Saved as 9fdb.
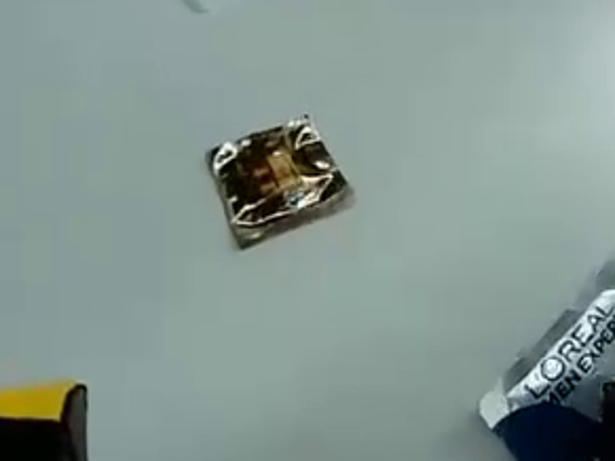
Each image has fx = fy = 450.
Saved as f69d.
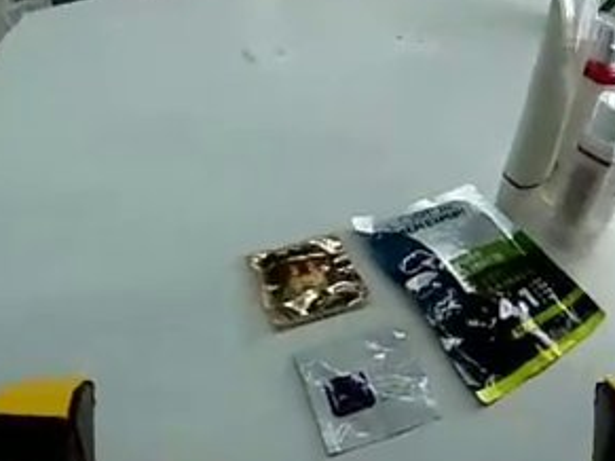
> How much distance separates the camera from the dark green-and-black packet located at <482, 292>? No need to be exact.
11 inches
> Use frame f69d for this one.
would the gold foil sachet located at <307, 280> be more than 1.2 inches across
Yes
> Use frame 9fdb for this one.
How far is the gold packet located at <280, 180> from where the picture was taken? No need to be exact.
9 inches
